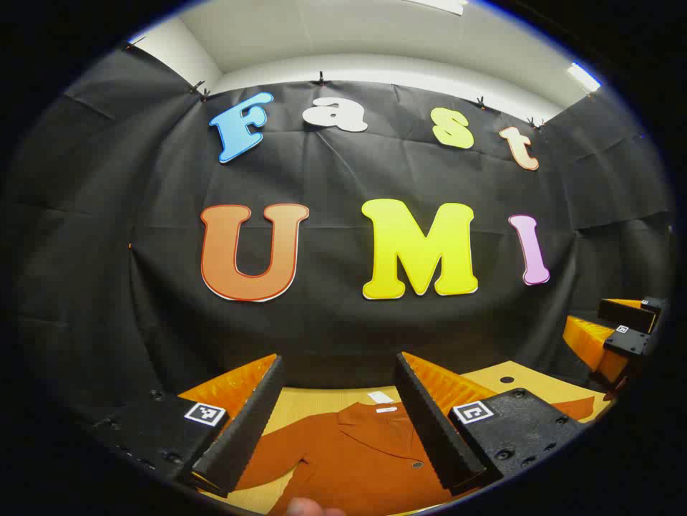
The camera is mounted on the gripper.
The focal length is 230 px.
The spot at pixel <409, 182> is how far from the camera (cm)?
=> About 64.5 cm.
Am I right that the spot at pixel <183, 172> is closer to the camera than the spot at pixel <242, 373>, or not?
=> No.
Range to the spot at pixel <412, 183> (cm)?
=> About 64.5 cm.
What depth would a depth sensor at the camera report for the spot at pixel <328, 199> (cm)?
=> About 63.6 cm.
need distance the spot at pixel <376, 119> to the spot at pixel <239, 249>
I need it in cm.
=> About 69.1 cm.
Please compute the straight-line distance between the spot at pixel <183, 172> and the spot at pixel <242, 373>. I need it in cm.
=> About 80.9 cm.
